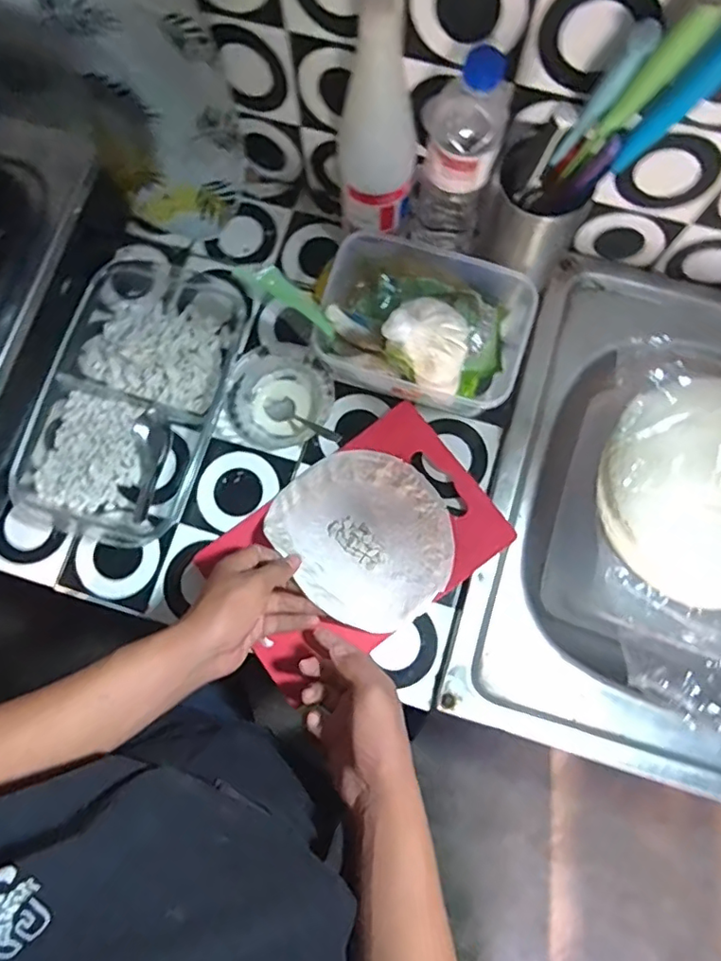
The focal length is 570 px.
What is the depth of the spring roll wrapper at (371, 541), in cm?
55.6
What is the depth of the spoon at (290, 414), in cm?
60.0
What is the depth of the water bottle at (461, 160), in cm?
52.5
